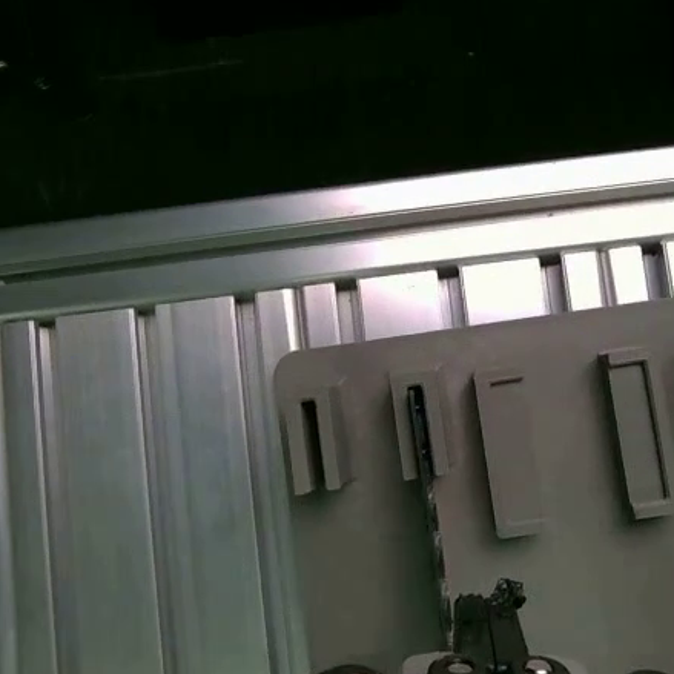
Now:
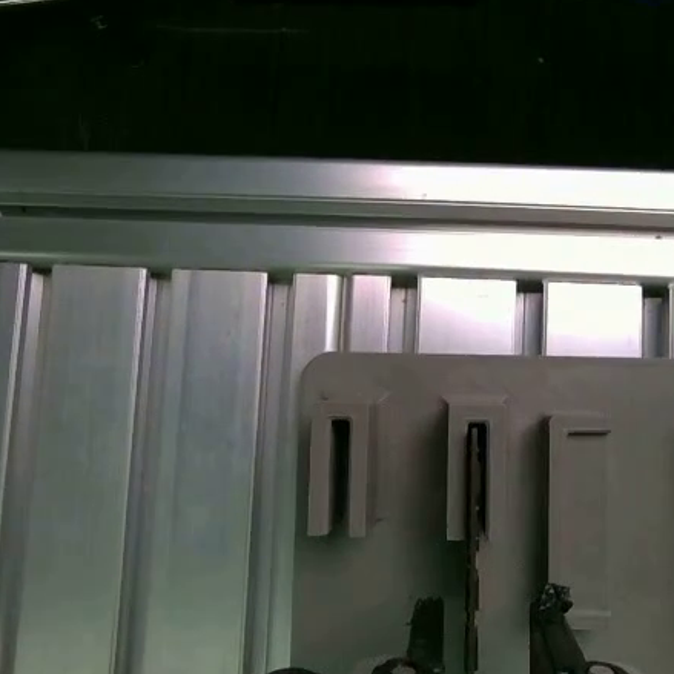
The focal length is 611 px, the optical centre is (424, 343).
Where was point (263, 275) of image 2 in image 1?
[230, 298]
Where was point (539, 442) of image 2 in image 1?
[470, 395]
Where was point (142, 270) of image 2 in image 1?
[129, 310]
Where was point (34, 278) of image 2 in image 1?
[41, 331]
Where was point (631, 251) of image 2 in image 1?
[524, 230]
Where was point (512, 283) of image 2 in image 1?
[433, 272]
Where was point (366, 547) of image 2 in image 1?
[347, 503]
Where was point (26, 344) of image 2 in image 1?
[45, 386]
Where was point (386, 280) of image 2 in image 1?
[331, 286]
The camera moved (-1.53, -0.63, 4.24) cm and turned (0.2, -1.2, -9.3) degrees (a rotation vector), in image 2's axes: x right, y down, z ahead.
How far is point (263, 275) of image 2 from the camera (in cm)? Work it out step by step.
In image 1: (230, 298)
Lens distortion: small
Without the rotation = (230, 298) rotated by (-0.2, 1.2, 9.3) degrees = (254, 271)
Disparity in x = 254 - 263 = -9 px, too small to triangulate
Estimated depth ~ 18.8 cm
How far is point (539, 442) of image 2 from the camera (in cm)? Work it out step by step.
In image 1: (470, 395)
Lens distortion: small
Without the rotation = (470, 395) rotated by (-0.2, 1.2, 9.3) degrees = (474, 405)
Disparity in x = 474 - 539 = -65 px
Pixels from centre = 474 - 424 = 50 px
Depth = (focal length * move right - pixels from centre * move ahead) / disparity = (611 * (-1.53) - 50 * 4.24) / (-65) = (-934.83 - 212) / (-65) = -1146.83 / (-65) = 17.6 cm
